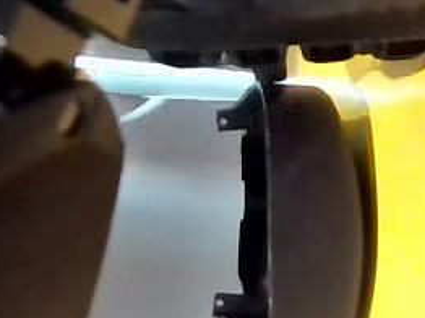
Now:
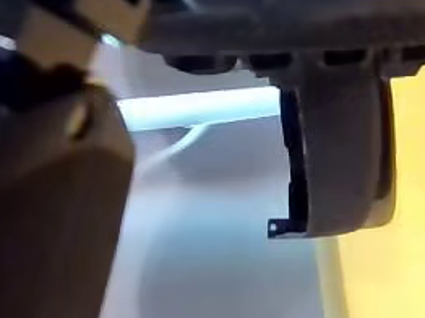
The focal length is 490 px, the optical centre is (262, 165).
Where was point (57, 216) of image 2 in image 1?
on the gripper
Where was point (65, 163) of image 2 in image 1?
on the gripper
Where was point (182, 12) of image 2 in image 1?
on the gripper
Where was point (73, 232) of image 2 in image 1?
on the gripper
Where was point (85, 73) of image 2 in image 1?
on the gripper
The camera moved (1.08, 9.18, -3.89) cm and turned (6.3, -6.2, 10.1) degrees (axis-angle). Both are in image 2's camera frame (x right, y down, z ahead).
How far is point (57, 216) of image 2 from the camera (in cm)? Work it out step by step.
Match in image 1: it moves with the camera, so can't triangulate
Depth ≈ 6.0 cm
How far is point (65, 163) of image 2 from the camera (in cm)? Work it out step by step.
Match in image 1: it moves with the camera, so can't triangulate
Depth ≈ 5.9 cm
